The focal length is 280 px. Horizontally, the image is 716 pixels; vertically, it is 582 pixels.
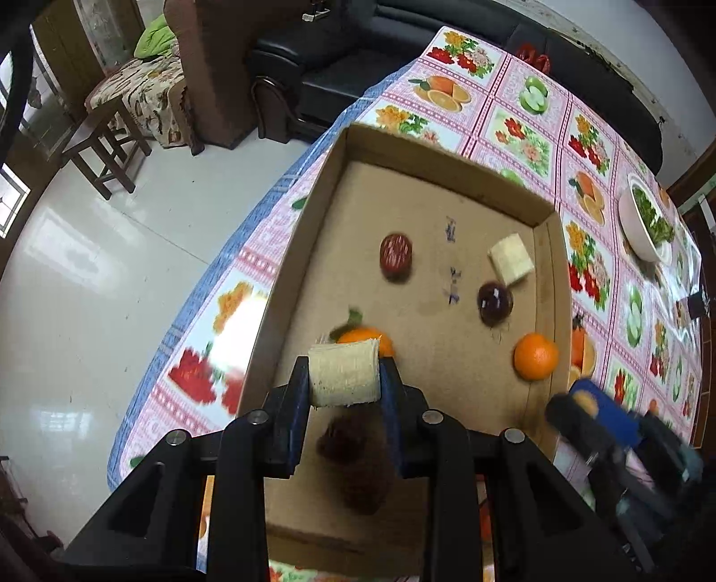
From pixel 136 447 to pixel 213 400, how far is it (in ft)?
0.282

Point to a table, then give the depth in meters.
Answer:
(528, 111), 0.266 meters

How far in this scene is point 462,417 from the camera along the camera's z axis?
0.543ft

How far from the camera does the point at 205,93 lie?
83.5cm

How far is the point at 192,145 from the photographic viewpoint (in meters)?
1.135

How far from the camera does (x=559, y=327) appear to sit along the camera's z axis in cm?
16.8

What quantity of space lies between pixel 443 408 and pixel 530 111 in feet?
1.346

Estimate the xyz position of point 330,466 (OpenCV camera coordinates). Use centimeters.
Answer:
(-0.9, 11.0, 15.1)

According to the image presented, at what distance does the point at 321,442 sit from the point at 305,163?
0.720ft

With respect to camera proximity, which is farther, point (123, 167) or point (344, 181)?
point (123, 167)

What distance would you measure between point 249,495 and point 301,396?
0.048 metres

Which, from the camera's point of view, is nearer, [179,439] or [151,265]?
[179,439]

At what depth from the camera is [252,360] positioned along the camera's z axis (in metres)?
0.135

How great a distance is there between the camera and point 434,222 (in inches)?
8.17

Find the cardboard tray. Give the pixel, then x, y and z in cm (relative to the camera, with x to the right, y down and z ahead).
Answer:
[429, 169], at (7.1, -10.4, 20.8)

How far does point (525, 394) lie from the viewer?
17.3 centimetres

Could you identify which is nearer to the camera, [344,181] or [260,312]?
[260,312]

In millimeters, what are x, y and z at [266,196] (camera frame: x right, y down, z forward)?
(-66, -83, 218)

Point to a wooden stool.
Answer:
(108, 147)

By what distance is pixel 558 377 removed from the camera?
0.153 m

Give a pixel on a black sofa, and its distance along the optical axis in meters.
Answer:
(340, 58), 0.881 meters
